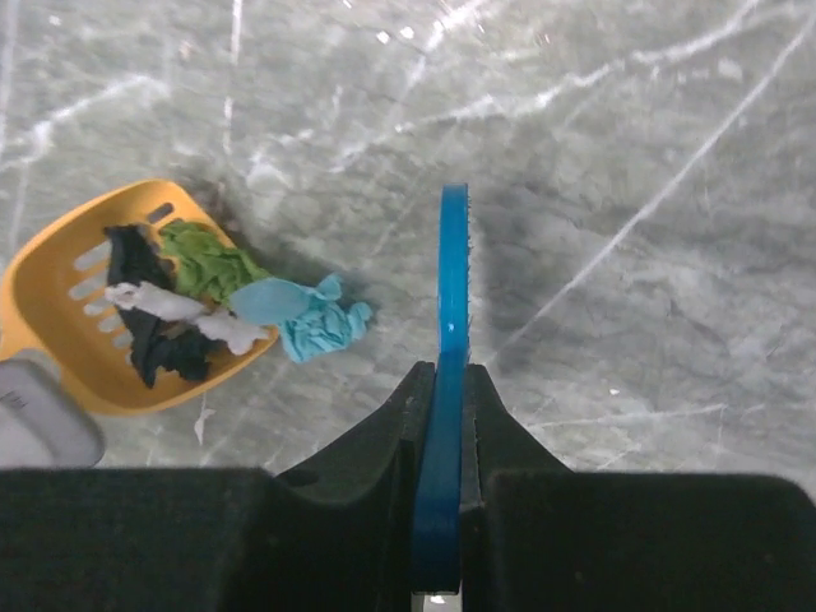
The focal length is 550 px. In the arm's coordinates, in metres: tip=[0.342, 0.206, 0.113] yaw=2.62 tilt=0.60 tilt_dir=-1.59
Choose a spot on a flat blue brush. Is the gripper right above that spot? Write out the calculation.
Flat blue brush: pixel (453, 281)
Spot straight below the gripper: (533, 270)
Offset right in the image: about 0.000 m
Offset up in the image: about 0.024 m
Image right, in the arm's axes = (cos(yaw), sin(yaw)) = (cos(2.62), sin(2.62)) = (-0.867, 0.498)
Image up, in the arm's axes = (-sin(yaw), cos(yaw)) = (-0.498, -0.867)
Move = offset right * image right + offset up * image up = 0.000 * (-0.867, 0.498) + 0.024 * (-0.498, -0.867) = (-0.012, -0.021) m
New position = tip + move = (0.342, 0.206) + (-0.012, -0.021) = (0.330, 0.185) m
Length of the move = sqrt((-0.012)^2 + (-0.021)^2) = 0.024 m
Lined up (within 0.02 m)? 0.024 >= 0.02, so no
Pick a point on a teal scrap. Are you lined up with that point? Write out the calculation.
Teal scrap: pixel (304, 319)
Spot straight below the gripper: (533, 270)
Offset right in the image: about -0.103 m
Offset up in the image: about -0.027 m
Image right, in the arm's axes = (cos(yaw), sin(yaw)) = (cos(2.62), sin(2.62)) = (-0.867, 0.498)
Image up, in the arm's axes = (-sin(yaw), cos(yaw)) = (-0.498, -0.867)
Move = offset right * image right + offset up * image up = -0.103 * (-0.867, 0.498) + (-0.027) * (-0.498, -0.867) = (0.103, -0.028) m
New position = tip + move = (0.342, 0.206) + (0.103, -0.028) = (0.445, 0.178) m
Length of the move = sqrt(0.103^2 + (-0.028)^2) = 0.107 m
Lined up (within 0.02 m)? 0.107 >= 0.02, so no
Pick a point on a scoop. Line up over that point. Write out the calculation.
Scoop: pixel (49, 332)
Spot straight below the gripper: (533, 270)
Offset right in the image: about -0.232 m
Offset up in the image: about -0.038 m
Image right, in the arm's axes = (cos(yaw), sin(yaw)) = (cos(2.62), sin(2.62)) = (-0.867, 0.498)
Image up, in the arm's axes = (-sin(yaw), cos(yaw)) = (-0.498, -0.867)
Move = offset right * image right + offset up * image up = -0.232 * (-0.867, 0.498) + (-0.038) * (-0.498, -0.867) = (0.220, -0.083) m
New position = tip + move = (0.342, 0.206) + (0.220, -0.083) = (0.562, 0.123) m
Length of the move = sqrt(0.220^2 + (-0.083)^2) = 0.235 m
Lined up before the move (within 0.02 m)? 0.235 >= 0.02, so no
